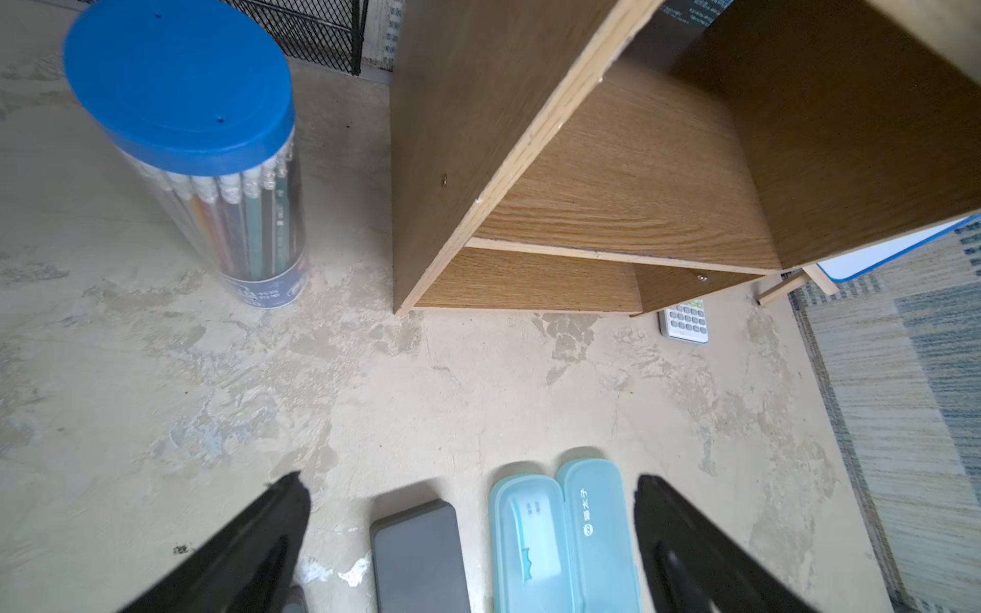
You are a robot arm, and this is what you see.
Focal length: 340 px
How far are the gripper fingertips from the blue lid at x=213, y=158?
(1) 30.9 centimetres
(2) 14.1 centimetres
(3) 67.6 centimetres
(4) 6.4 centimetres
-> 2
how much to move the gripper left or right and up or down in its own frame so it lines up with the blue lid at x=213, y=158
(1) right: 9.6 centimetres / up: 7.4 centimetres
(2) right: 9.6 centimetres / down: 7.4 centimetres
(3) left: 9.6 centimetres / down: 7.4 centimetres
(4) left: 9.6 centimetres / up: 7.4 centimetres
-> 4
